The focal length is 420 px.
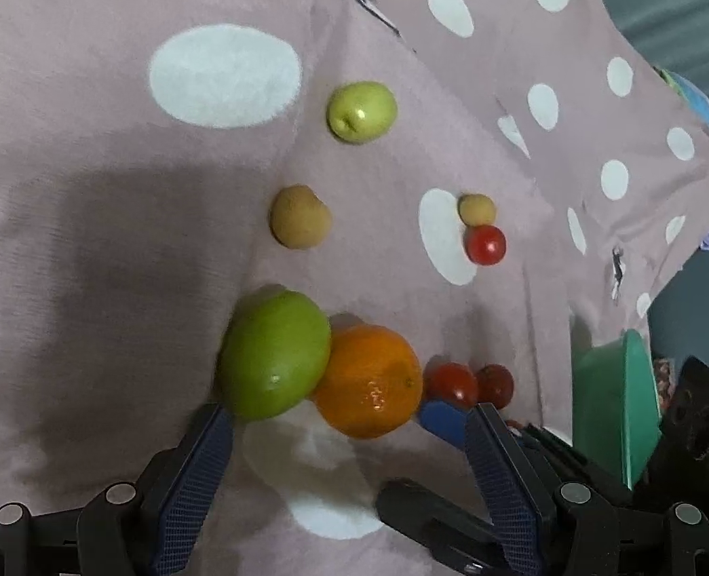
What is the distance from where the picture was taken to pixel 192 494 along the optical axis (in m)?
0.082

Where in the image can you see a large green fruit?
[276, 355]

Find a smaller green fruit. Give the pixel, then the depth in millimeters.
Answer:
(361, 110), 209 millimeters

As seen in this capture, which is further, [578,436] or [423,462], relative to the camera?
[578,436]

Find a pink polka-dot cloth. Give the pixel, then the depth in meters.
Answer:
(15, 142), 0.104 meters

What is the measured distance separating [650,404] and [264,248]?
17.67 inches

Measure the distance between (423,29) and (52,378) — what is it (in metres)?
0.414

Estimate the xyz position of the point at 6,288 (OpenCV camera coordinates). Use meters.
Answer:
(-0.105, -0.001, 0.094)

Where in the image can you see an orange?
[370,381]

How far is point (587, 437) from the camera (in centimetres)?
26.8

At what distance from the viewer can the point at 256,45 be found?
171 mm

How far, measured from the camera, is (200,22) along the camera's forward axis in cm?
16.5

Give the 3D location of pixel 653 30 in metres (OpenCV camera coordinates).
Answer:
(0.876, -0.765, 0.811)

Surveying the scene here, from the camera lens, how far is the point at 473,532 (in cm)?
11.2

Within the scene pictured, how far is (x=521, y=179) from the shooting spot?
33.9 centimetres

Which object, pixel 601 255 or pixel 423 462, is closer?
pixel 423 462

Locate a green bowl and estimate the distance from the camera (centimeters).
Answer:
(619, 406), 25.4 centimeters

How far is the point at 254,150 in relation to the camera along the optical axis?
15.1 cm

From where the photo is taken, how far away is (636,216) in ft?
2.002

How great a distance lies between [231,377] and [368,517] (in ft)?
0.234

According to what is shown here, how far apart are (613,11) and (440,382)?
1184 mm

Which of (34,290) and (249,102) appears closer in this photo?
(34,290)
